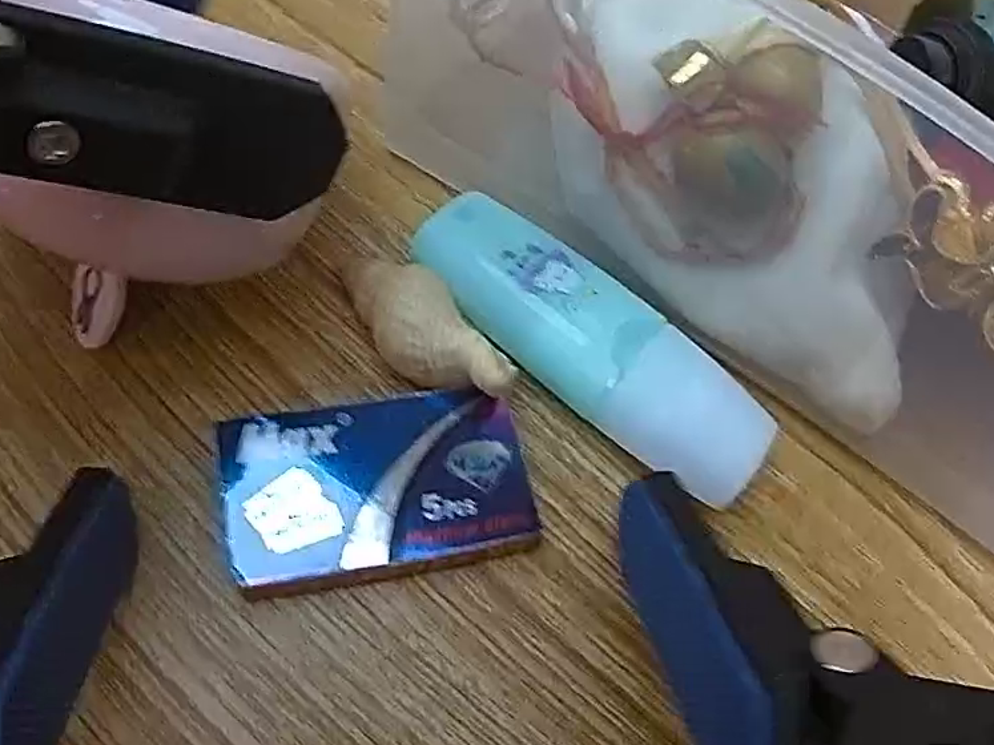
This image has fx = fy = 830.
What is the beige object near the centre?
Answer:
It is a spiral seashell.
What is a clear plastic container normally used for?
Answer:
Storing and holding things
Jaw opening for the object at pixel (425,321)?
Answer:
1.5 cm.
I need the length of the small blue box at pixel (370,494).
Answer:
4.7 cm.
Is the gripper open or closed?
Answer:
The gripper is open.
